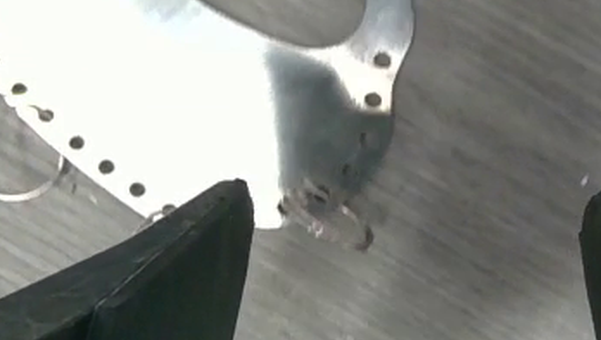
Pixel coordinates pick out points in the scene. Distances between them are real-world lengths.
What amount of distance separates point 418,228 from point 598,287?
5.8 cm

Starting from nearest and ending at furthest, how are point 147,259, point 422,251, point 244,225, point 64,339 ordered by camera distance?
point 64,339
point 147,259
point 244,225
point 422,251

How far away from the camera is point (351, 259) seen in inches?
7.44

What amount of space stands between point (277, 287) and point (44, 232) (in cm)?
6.2

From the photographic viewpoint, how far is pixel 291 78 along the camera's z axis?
184mm

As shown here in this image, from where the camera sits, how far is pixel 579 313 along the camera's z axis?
7.04 inches

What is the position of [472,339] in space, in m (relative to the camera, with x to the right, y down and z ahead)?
(0.043, 0.042, 0.186)

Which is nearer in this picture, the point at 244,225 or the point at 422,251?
the point at 244,225

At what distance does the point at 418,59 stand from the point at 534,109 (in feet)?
0.10

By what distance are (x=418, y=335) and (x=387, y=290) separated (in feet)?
0.05

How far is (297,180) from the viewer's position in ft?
0.62

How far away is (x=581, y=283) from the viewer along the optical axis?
0.582 ft

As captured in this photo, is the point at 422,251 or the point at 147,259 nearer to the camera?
the point at 147,259

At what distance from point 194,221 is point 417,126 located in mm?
72

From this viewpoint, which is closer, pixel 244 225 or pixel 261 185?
pixel 244 225

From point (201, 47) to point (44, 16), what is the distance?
40 mm

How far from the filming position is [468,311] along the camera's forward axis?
0.18 meters

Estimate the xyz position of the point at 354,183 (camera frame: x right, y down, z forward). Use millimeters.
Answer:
(14, 3, 185)

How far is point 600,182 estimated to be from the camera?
17.2cm

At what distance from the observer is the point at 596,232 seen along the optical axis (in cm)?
13.1

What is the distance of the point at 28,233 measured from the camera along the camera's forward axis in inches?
8.12

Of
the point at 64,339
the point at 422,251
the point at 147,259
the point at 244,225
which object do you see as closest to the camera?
the point at 64,339

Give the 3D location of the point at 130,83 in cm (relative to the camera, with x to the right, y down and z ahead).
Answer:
(-4.1, -2.2, 19.3)
